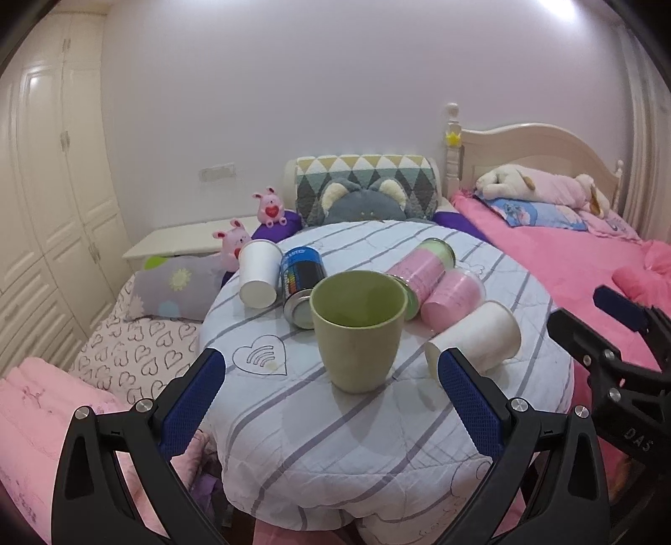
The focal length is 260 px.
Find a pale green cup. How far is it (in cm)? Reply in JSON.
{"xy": [357, 307], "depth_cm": 24.6}
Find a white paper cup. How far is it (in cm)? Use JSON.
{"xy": [259, 256], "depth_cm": 36.6}
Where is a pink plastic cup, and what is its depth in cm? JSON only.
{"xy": [460, 292], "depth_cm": 27.3}
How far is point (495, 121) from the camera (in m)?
1.022
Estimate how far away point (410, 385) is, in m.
0.235
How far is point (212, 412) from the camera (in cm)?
23.3
